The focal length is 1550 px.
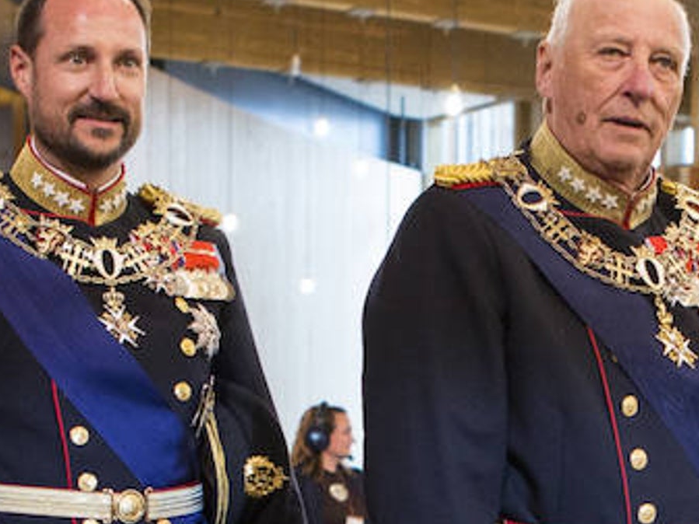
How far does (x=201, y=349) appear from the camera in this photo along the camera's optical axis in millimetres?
2295

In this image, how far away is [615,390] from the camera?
2.03m

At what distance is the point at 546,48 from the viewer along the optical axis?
7.22 ft

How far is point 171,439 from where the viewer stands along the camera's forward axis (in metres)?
2.21

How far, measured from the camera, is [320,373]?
24.8 ft

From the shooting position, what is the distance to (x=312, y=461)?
663 cm

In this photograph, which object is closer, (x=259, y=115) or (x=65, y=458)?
(x=65, y=458)

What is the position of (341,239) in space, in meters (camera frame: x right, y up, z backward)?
(-0.04, 0.11, -7.74)

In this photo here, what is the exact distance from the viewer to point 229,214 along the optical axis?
812cm

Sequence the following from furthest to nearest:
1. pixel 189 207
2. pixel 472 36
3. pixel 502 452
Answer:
pixel 472 36
pixel 189 207
pixel 502 452

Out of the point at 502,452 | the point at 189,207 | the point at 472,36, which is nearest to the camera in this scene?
the point at 502,452

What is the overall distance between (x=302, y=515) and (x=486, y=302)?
20.8 inches

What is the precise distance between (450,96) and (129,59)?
5.05 metres

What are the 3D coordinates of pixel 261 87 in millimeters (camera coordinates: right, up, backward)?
(-474, 942, -8359)

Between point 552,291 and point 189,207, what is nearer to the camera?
point 552,291

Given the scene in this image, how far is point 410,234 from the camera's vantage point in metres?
2.10

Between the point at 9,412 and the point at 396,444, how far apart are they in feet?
1.80

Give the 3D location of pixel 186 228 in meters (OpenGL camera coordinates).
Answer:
(-0.26, 0.05, -2.46)

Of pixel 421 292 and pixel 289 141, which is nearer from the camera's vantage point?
pixel 421 292

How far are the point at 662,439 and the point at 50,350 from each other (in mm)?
842

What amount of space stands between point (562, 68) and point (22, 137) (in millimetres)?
8192

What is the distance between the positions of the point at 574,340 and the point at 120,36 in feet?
2.61

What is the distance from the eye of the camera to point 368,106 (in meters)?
7.69
